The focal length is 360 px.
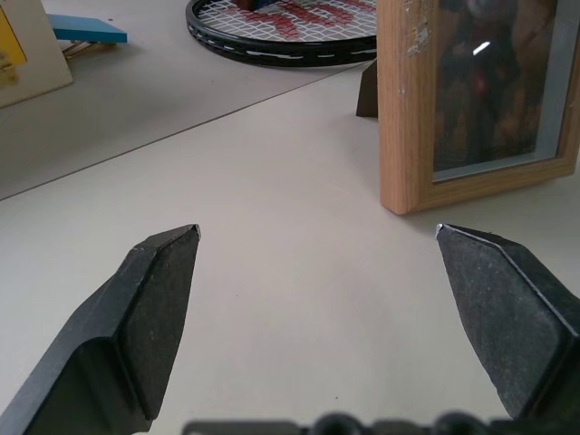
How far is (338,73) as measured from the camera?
299 mm

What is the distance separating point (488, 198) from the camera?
0.190 meters

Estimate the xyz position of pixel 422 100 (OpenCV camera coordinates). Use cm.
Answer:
(5.8, -5.2, 15.4)

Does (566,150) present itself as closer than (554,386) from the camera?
No

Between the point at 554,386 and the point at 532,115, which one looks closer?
the point at 554,386

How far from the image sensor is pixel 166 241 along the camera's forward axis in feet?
0.272

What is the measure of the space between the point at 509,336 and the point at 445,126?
0.130m

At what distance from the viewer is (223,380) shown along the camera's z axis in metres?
0.125

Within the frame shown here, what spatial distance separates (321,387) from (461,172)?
0.411ft

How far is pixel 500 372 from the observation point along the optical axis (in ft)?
0.237

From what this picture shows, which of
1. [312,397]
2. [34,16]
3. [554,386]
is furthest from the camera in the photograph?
[34,16]

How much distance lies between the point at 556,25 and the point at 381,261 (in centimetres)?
13.8

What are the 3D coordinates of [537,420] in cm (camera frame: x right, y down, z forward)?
(4.5, 3.6, 6.4)

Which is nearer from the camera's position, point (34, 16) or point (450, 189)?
point (450, 189)

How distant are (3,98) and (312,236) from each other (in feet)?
0.847

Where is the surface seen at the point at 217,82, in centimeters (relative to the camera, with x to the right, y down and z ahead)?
(-5.9, -11.1, 28.7)

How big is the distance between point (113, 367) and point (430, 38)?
157mm

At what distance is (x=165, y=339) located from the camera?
7.6 cm

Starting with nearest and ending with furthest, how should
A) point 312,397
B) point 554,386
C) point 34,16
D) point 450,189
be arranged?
point 554,386, point 312,397, point 450,189, point 34,16

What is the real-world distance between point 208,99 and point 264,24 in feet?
0.420

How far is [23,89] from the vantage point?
265 mm

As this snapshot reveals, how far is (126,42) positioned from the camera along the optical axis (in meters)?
0.323

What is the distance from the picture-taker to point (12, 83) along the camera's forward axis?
10.25 inches
